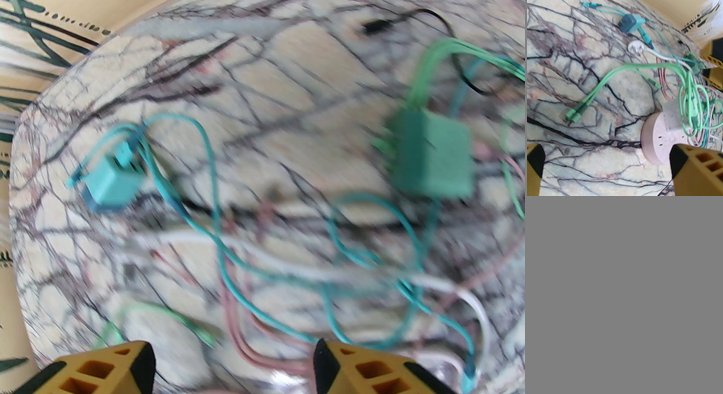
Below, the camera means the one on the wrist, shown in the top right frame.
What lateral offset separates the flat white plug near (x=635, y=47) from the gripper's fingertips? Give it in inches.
2.7 in right
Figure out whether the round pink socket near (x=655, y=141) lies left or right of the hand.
Right
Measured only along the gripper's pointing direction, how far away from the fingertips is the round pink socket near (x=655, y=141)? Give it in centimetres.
7.4 cm
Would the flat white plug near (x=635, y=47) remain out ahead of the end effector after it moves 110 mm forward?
Yes
